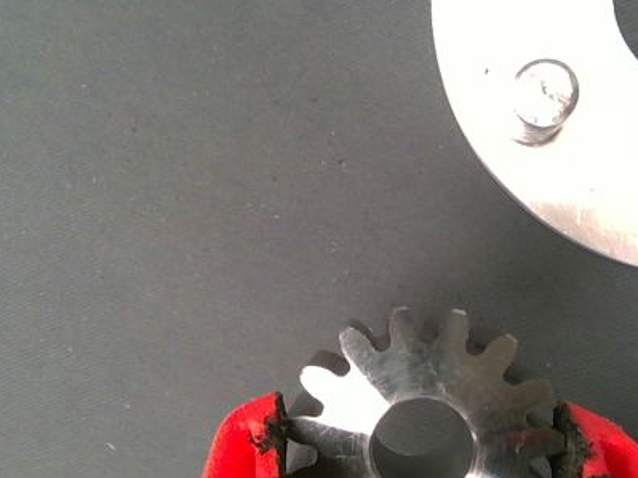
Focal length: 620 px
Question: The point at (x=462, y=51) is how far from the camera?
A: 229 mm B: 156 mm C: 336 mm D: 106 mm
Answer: B

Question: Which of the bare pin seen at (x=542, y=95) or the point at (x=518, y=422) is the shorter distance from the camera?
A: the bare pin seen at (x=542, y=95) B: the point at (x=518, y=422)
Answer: B

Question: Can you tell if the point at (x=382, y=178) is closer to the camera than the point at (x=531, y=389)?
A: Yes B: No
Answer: B

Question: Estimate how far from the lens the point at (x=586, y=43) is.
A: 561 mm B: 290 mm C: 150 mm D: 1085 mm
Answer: C

